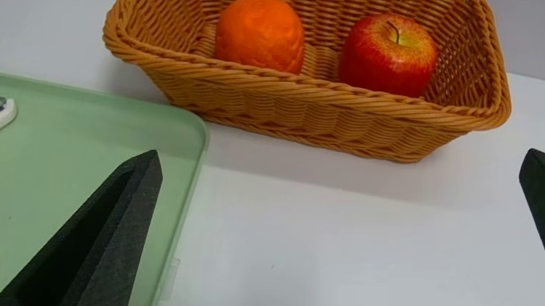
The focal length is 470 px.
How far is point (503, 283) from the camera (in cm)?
34.5
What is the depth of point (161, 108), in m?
0.383
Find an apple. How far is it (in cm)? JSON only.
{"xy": [390, 49], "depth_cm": 36.5}
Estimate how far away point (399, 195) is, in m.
0.382
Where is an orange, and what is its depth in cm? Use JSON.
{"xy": [260, 30], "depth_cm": 35.8}
